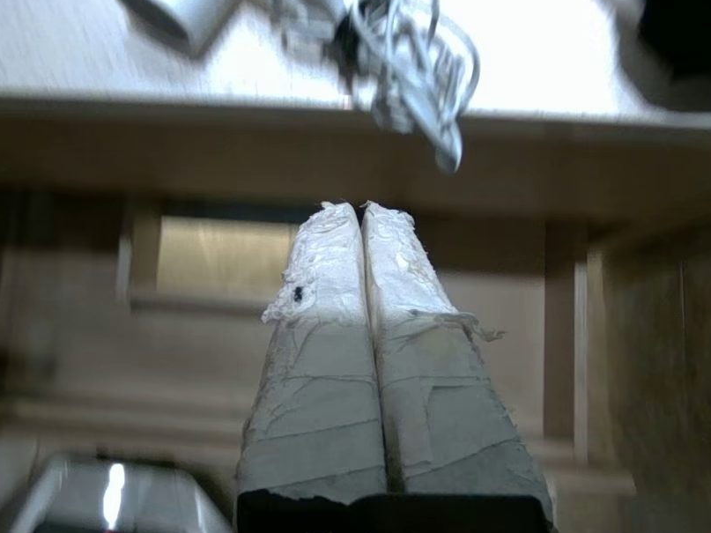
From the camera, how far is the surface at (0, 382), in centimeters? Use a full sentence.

The surface at (0, 382) lies at roughly 86.1 cm from the camera.

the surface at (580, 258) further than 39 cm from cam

Yes.

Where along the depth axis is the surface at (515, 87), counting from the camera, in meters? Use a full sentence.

In camera coordinates, the surface at (515, 87) has a depth of 0.387 m.

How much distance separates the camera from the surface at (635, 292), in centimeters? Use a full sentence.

Along the camera's viewing axis, the surface at (635, 292) is 86.9 cm out.

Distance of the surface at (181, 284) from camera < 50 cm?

No.

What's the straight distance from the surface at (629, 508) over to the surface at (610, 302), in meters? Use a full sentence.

The distance separating the surface at (629, 508) and the surface at (610, 302) is roughly 0.304 m.

